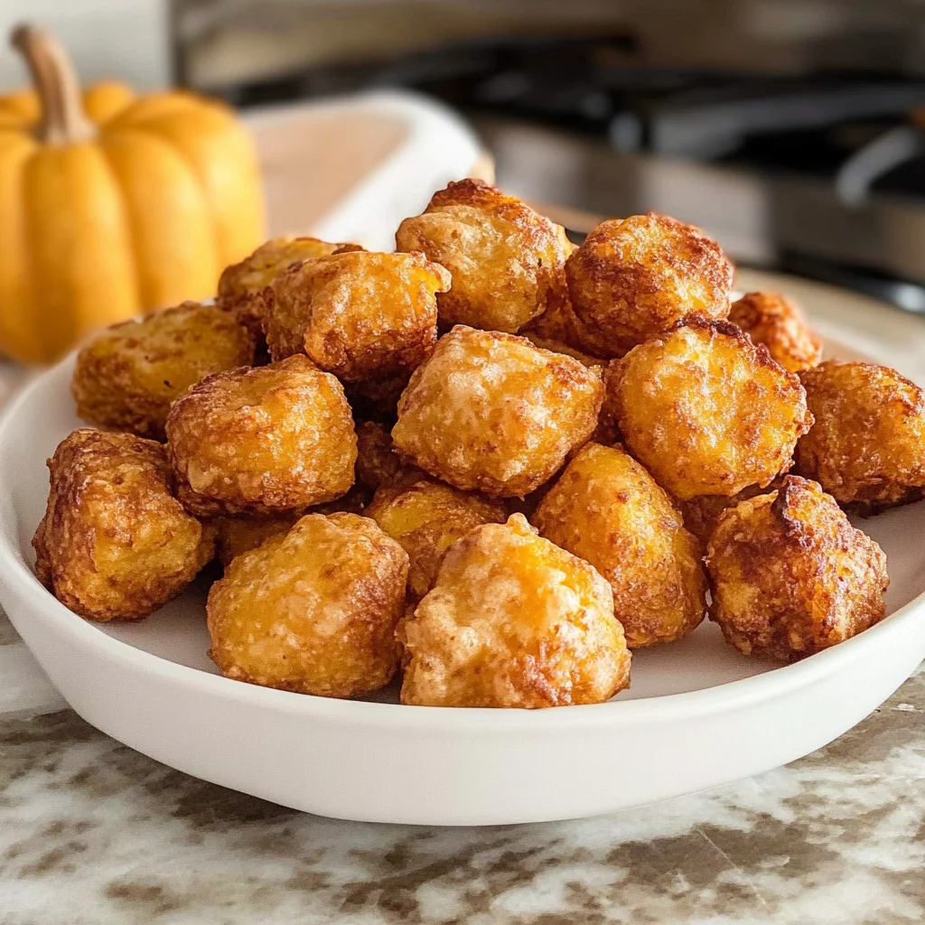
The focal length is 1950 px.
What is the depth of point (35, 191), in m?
0.696
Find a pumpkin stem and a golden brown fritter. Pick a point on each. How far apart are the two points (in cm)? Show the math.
Pumpkin stem: pixel (52, 86), depth ~ 70.1 cm
Golden brown fritter: pixel (513, 627), depth ~ 34.4 cm
Difference across the image ~ 22.7 cm
Depth difference = 70.1 - 34.4 = 35.7 cm
Total distance = sqrt(difference across the image**2 + depth difference**2) = sqrt(22.7**2 + 35.7**2) = 42.3 cm
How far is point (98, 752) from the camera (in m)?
0.375
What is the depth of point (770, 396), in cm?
37.7
